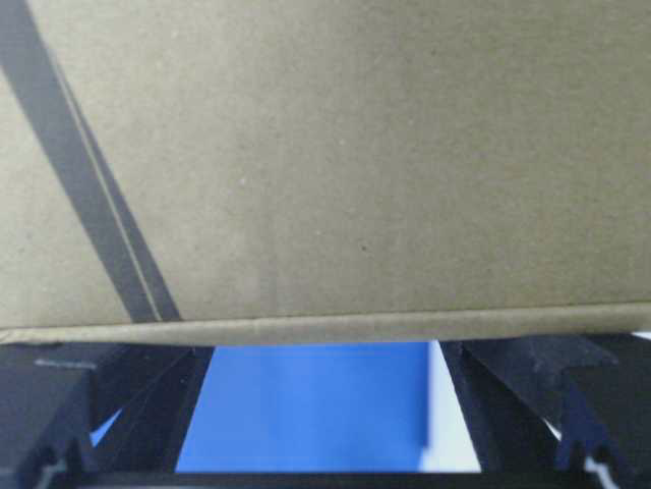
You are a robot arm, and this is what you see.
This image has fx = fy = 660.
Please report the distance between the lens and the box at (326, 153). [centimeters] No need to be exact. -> ~9cm
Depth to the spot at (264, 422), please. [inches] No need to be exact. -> ~13in
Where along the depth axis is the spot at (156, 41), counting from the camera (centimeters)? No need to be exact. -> ~9cm
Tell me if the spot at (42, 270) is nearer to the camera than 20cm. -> Yes
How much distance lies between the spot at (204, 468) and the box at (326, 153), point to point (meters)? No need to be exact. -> ~0.28m
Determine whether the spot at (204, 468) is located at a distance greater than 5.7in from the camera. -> Yes
